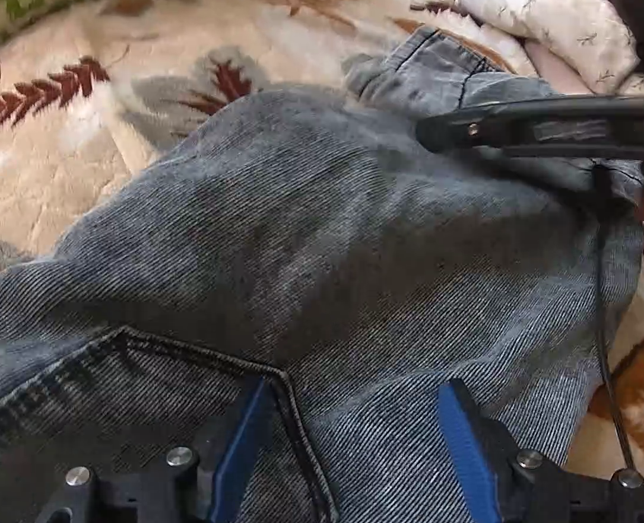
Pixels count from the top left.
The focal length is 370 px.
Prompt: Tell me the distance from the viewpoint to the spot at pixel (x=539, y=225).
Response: 6.4 inches

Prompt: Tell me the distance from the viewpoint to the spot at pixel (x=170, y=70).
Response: 8.3 inches

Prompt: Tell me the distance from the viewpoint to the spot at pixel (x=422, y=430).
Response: 4.3 inches

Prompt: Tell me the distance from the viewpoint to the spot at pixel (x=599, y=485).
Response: 2.1 inches

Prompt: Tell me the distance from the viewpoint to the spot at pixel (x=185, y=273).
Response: 4.3 inches

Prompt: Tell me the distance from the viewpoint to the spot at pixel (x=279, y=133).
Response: 5.7 inches

